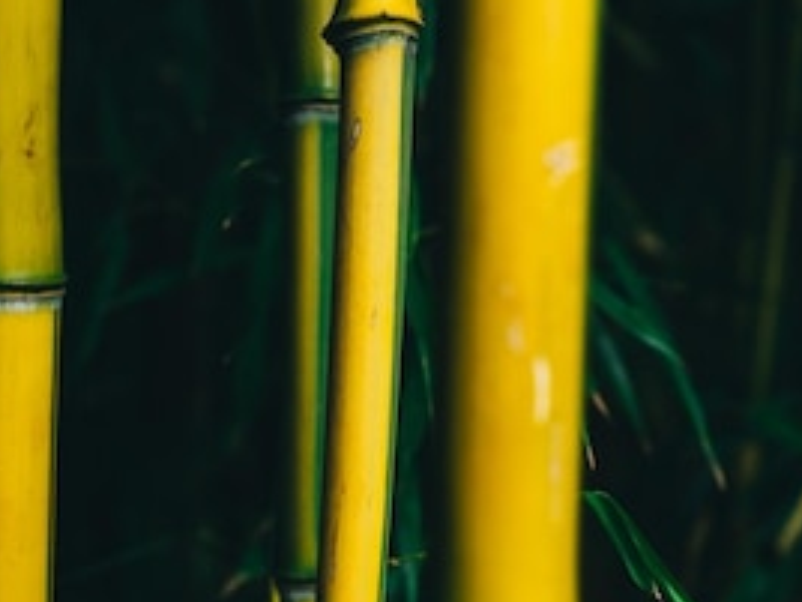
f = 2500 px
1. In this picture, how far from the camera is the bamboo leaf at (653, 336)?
1070 millimeters
